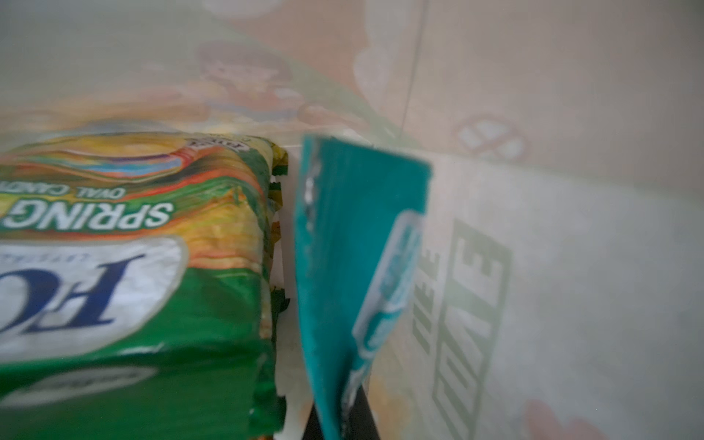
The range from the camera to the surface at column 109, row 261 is 7.8cm.
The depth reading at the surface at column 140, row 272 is 7.7cm.
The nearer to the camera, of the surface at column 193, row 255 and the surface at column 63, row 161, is the surface at column 193, row 255.
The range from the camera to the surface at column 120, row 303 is 7.2cm.
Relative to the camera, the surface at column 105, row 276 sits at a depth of 7.5cm.
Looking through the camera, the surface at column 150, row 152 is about 11.8cm away.
